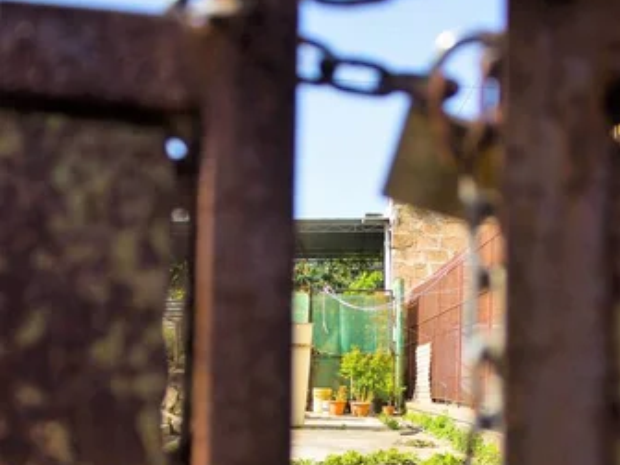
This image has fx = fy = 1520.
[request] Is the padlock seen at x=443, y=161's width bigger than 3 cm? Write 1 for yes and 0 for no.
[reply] 1
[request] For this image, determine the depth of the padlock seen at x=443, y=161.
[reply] Maybe 73.2 cm.
